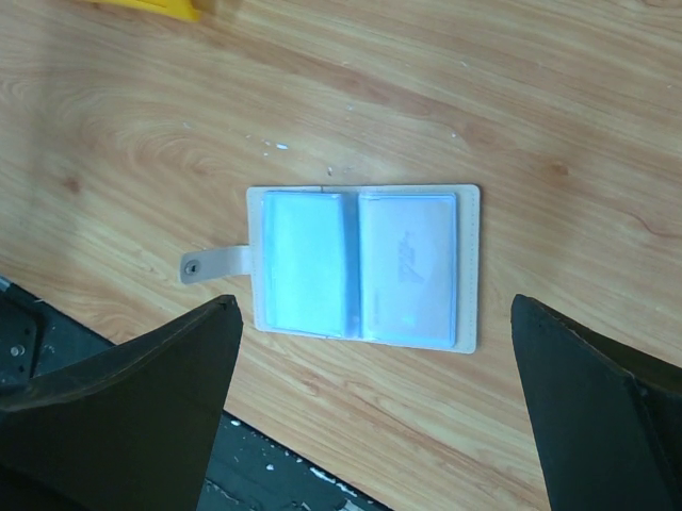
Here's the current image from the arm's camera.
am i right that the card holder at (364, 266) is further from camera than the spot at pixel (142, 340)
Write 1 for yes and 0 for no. 1
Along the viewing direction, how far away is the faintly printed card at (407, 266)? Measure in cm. 28.4 centimetres.
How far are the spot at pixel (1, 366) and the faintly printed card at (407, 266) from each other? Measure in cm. 41.1 centimetres.
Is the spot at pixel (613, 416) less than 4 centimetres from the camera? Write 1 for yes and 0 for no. 0
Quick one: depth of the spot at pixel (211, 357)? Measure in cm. 12.6 centimetres.
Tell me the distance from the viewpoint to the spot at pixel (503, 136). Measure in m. 0.256 metres.
